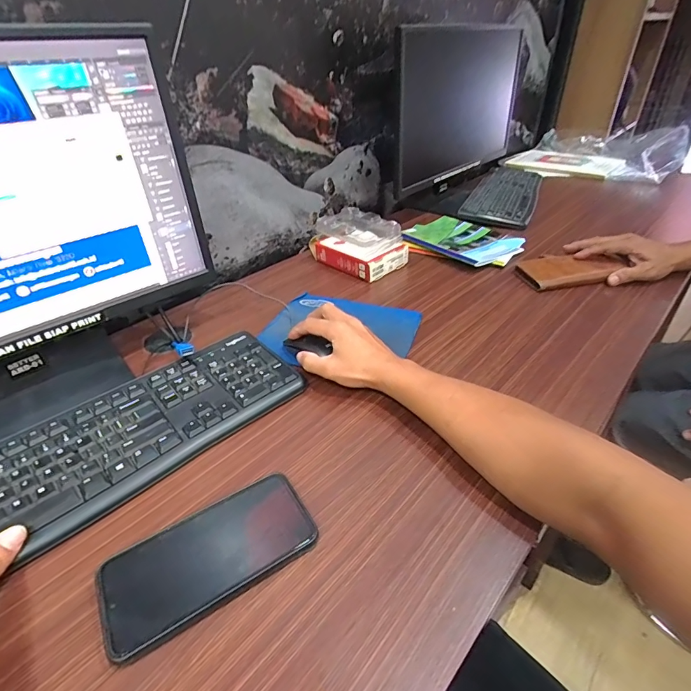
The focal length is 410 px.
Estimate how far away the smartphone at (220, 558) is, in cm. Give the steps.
Edge pixels: (100, 625), (301, 500)
True span across the line of sight ≈ 19.2 cm
Apparent span = √((301 − 100)² + (625 − 500)²) = 237 px
Depth = focal length × true span / apparent span = 410 × 19.2 / 237 = 33.2 cm
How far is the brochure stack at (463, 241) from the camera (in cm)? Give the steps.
Edge pixels: (404, 230), (510, 260)
True span across the line of sight ≈ 21.7 cm
Apparent span = √((510 − 404)² + (260 − 230)²) = 110 px
Depth = focal length × true span / apparent span = 410 × 21.7 / 110 = 80.9 cm
